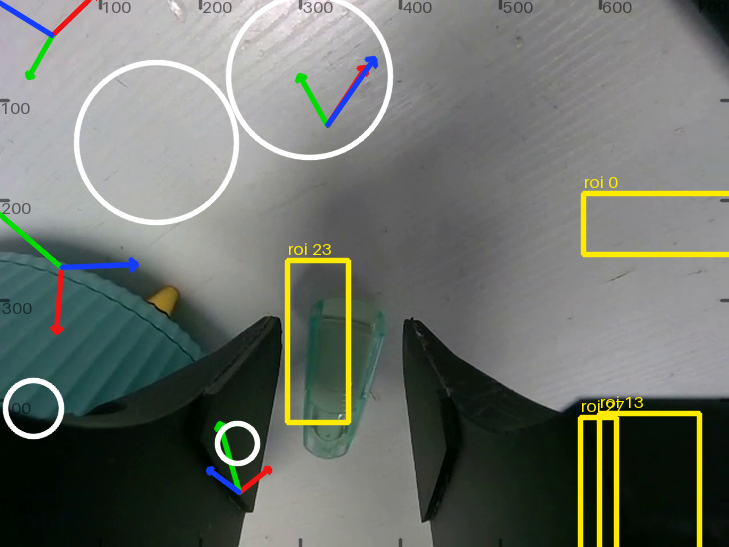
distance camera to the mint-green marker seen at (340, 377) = 17.2 centimeters
